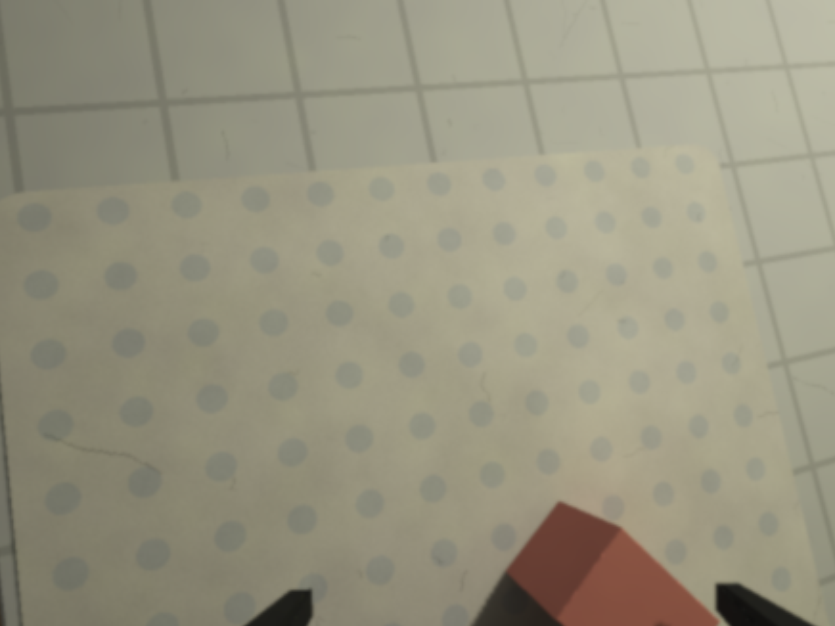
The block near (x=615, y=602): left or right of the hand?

Right

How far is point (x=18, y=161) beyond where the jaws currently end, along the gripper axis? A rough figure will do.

3 cm

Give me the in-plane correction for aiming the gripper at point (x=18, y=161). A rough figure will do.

15 cm to the left / 12 cm up

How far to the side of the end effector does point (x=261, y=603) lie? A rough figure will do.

7 cm to the left

